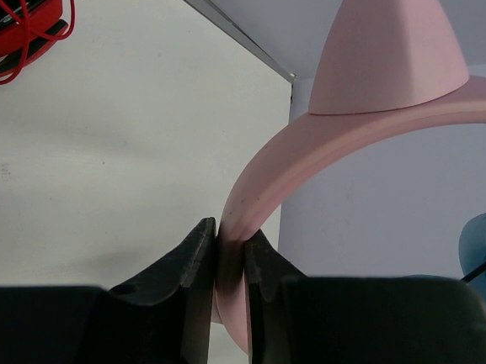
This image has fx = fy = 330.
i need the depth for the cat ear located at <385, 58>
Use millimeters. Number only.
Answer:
95
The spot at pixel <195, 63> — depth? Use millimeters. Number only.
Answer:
503
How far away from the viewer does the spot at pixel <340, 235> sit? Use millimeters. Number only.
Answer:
821
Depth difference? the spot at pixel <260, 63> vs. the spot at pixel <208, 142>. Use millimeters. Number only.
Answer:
130
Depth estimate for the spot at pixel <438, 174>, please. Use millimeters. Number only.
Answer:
714
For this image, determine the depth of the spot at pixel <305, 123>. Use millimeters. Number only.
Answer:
108
